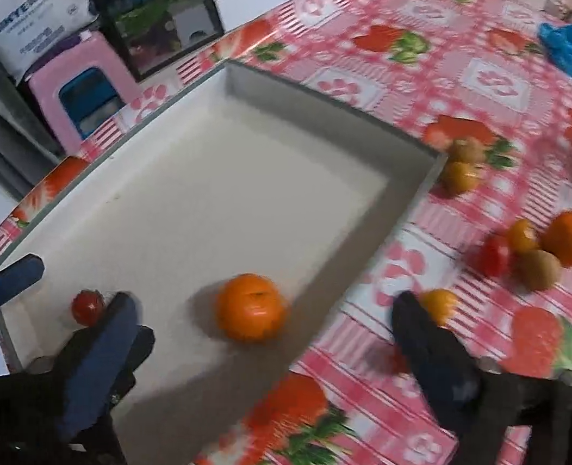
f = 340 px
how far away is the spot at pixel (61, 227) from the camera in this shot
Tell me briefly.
23.7 centimetres from the camera.
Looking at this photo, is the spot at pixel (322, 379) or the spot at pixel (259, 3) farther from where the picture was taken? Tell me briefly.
The spot at pixel (259, 3), by depth.
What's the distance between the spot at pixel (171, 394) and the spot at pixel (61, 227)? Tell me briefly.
About 17.0 centimetres apart.
